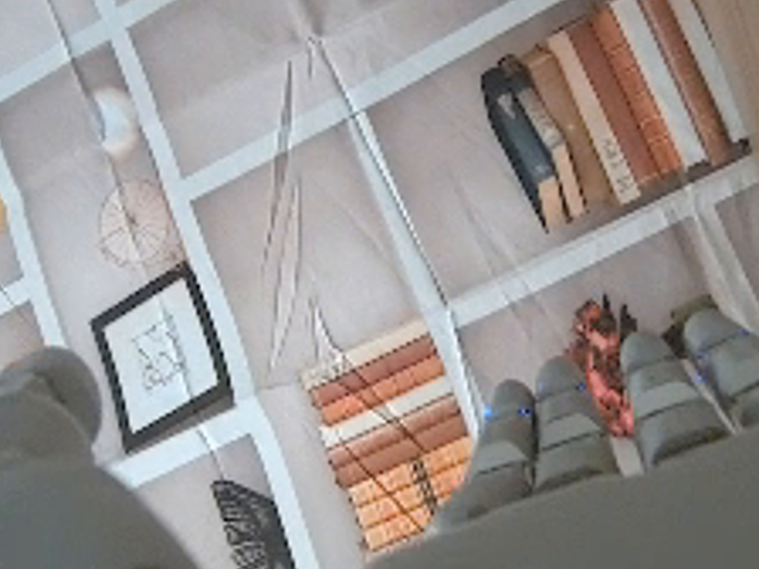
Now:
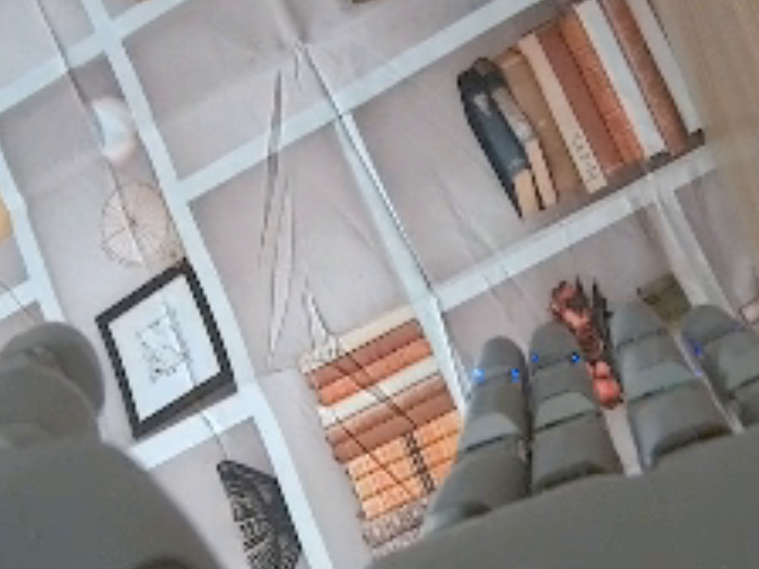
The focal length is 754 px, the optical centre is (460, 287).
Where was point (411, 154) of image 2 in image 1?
[428, 156]
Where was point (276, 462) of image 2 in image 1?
[274, 483]
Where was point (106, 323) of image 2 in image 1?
[101, 326]
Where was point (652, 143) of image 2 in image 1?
[691, 152]
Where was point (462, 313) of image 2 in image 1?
[478, 329]
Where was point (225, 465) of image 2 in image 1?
[220, 485]
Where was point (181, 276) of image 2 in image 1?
[180, 280]
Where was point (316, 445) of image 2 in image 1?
[318, 467]
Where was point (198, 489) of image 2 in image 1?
[190, 511]
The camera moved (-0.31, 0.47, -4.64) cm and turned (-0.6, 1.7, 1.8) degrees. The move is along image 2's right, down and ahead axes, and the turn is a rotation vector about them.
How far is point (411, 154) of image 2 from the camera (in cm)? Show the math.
In image 1: (428, 156)
Lens distortion: small, but non-square pixels can throw off triangulation
Depth ~ 60.3 cm
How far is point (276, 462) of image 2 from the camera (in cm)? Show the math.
In image 1: (274, 483)
Lens distortion: small, but non-square pixels can throw off triangulation
Depth ~ 60.3 cm
